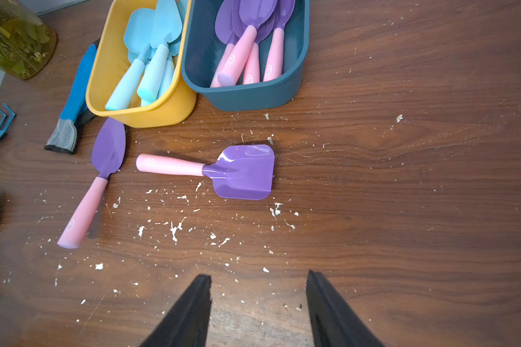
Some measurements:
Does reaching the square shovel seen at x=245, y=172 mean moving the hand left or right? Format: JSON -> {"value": "left"}
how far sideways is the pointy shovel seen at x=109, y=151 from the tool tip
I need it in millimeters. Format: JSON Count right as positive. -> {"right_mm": -260}
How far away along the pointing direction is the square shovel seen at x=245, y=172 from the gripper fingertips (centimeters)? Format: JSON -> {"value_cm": 17.4}
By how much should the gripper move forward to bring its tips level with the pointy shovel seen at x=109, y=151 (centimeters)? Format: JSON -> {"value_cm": 26.6}
